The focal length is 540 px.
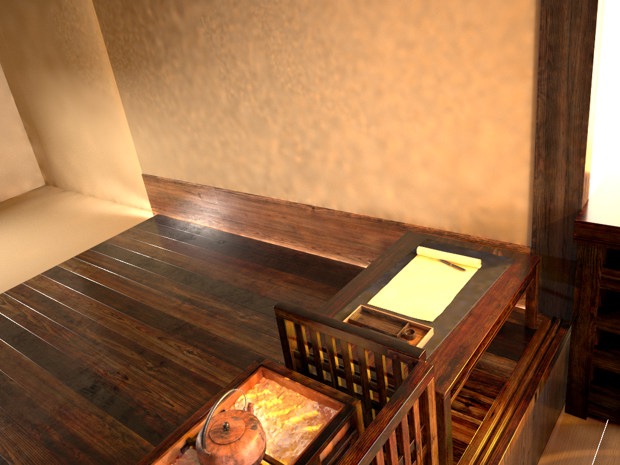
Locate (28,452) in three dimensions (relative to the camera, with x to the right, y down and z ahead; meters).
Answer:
(-1.08, 0.90, 2.05)

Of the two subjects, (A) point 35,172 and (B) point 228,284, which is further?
(A) point 35,172

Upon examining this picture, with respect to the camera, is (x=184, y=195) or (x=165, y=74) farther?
(x=184, y=195)

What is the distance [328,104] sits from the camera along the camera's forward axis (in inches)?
104

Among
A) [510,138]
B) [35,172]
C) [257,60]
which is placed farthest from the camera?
[35,172]

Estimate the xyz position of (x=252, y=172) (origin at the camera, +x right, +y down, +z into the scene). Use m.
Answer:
(-0.35, -0.27, 3.21)

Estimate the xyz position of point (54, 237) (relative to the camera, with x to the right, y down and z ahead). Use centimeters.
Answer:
(-192, 16, 404)

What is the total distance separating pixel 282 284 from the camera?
2898 millimetres

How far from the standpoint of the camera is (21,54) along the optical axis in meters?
4.43

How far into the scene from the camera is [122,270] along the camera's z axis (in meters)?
3.30

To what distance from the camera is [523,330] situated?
7.50ft

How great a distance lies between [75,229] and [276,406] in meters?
2.96

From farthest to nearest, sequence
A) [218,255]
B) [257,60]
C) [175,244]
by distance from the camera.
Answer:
[175,244], [218,255], [257,60]

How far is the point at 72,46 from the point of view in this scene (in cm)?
395

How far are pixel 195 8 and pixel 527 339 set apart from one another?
2355 mm

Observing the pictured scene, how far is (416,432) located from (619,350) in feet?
4.31

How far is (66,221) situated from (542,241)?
357 centimetres

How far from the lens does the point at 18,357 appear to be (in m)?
2.63

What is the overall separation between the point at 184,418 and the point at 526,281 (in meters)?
1.46

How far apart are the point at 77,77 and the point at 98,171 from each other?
2.59 feet

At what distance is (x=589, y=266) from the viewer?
6.75ft

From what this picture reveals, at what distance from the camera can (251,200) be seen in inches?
130

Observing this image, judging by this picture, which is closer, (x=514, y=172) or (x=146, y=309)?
(x=514, y=172)
